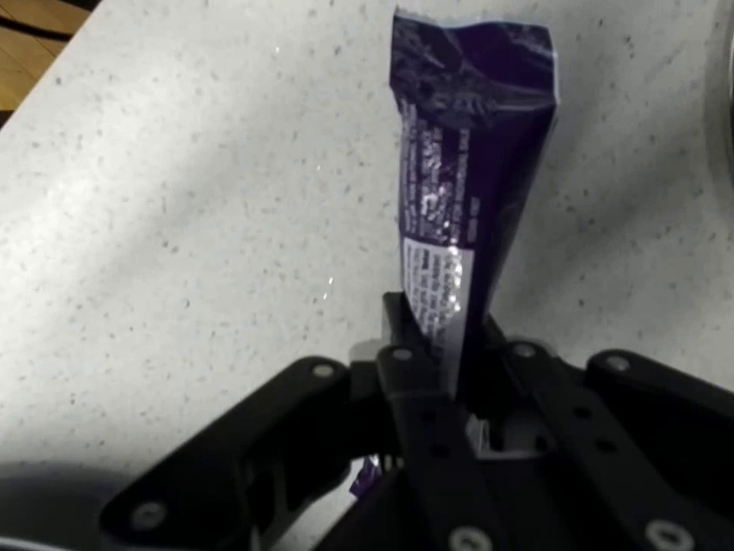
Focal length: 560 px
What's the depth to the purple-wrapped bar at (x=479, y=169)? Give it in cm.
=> 12.0 cm
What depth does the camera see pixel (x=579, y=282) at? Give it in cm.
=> 23.3 cm
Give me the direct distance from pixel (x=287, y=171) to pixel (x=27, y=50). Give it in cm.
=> 104.4 cm
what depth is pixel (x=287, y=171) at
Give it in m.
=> 0.214 m
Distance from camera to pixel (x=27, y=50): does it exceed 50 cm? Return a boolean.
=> True
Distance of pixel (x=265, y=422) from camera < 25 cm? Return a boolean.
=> True
